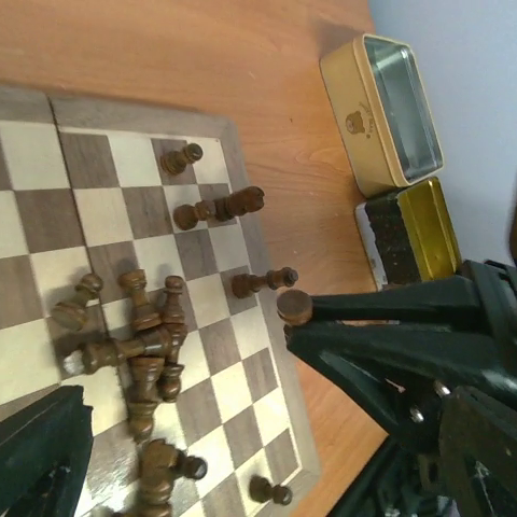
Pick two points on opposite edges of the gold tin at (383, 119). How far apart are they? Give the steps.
True span ≈ 17.5 cm
Opposite edges: (359, 36), (404, 186)
Apparent span = sqrt((404 - 359)^2 + (186 - 36)^2) = 157 px
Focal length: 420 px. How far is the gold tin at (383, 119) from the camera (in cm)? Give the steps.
Distance from the camera = focal length * true span / apparent span = 420 * 17.5 / 157 = 46.8 cm
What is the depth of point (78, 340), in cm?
20.5
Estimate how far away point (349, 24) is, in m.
0.592
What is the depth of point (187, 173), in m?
0.279
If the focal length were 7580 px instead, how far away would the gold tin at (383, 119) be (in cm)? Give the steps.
Distance from the camera = focal length * true span / apparent span = 7580 * 17.5 / 157 = 844.9 cm
